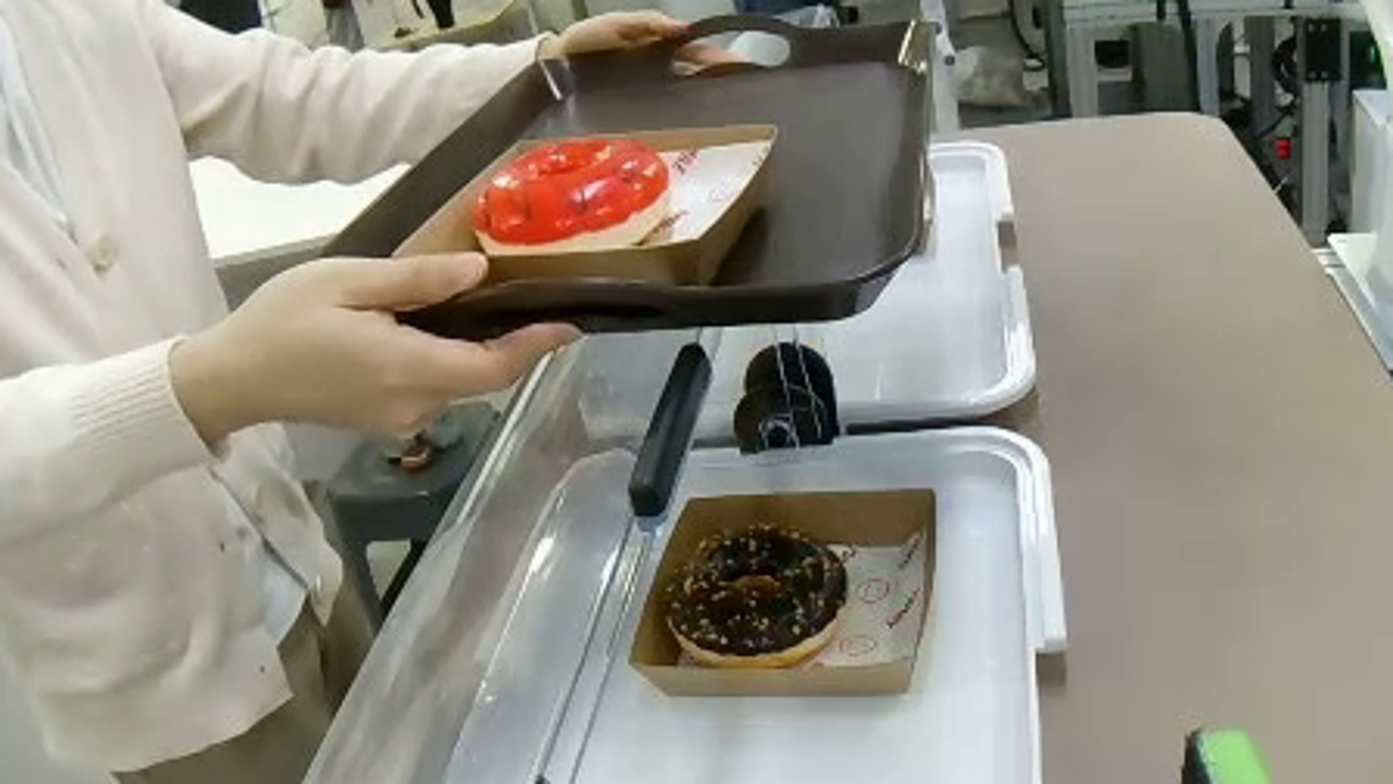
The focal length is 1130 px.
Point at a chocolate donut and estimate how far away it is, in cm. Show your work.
Pixel: (750, 589)
Edges: (673, 591), (847, 591)
Size in the image = 847 − 673 = 174 px
Physical size ≈ 8.8 cm
Distance from the camera = focal length × physical size ÷ size in the image = 1130 × 8.8 ÷ 174 = 57.1 cm
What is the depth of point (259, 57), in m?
0.703
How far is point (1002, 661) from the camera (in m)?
0.530
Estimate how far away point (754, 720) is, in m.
0.530
